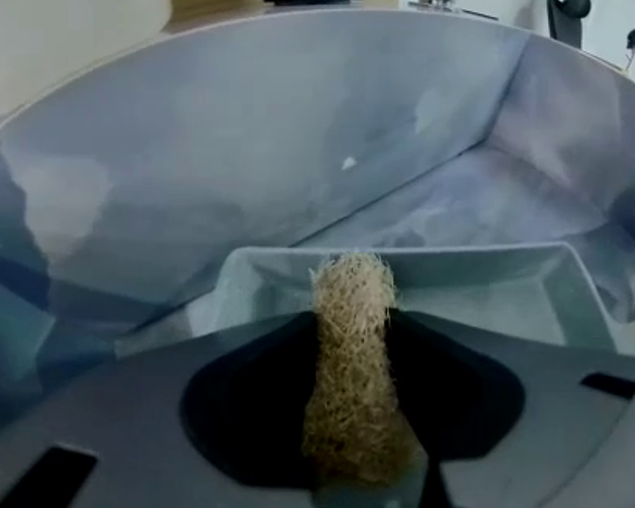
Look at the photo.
In camera coordinates, pixel <305, 107> has a depth of 84 mm.
Behind pixel <248, 68>, at a greater camera distance, sits pixel <343, 281>, by 43 mm.
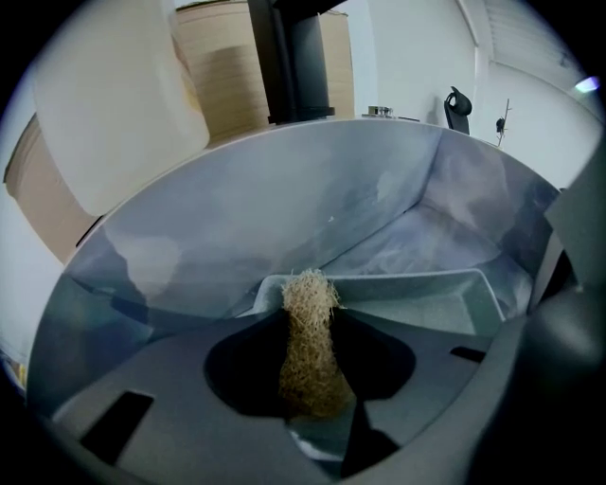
In camera coordinates, pixel <401, 188> has a depth of 150 mm.
Behind pixel <240, 212>, at a greater camera distance, sits pixel <315, 220>, by 34 mm.
